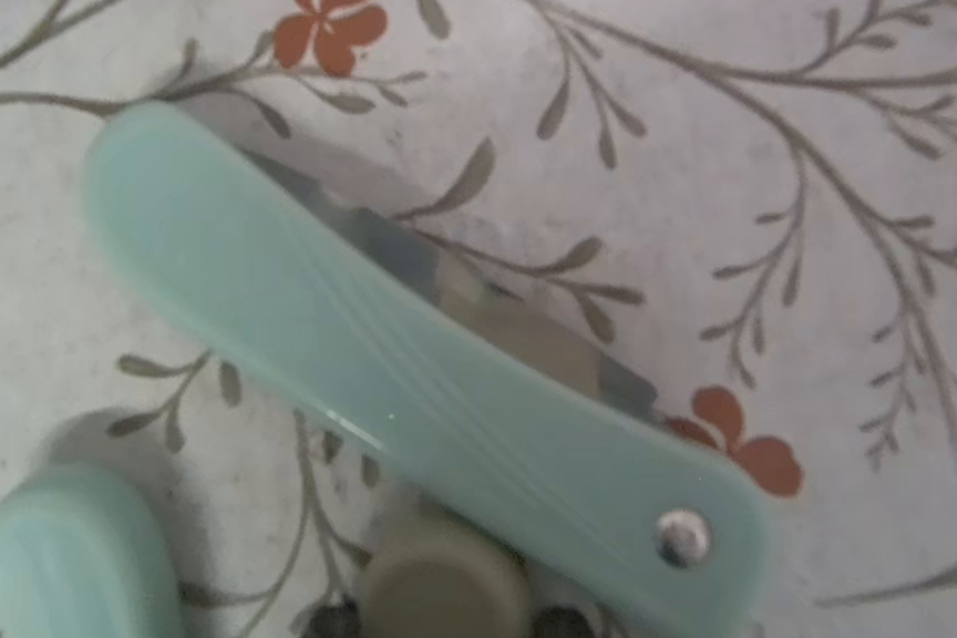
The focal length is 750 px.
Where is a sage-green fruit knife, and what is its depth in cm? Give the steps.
Position in the image: (357, 317)
Endpoints: (372, 453), (486, 281)
Span in the image = sqrt((486 - 372)^2 + (453 - 281)^2) = 206 px
Actual span: about 2.6 cm
Distance from the camera = focal length * actual span / span in the image = 750 * 2.6 / 206 = 9.5 cm
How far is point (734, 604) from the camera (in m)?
0.092
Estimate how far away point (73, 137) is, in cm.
10.7
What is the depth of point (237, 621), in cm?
10.3
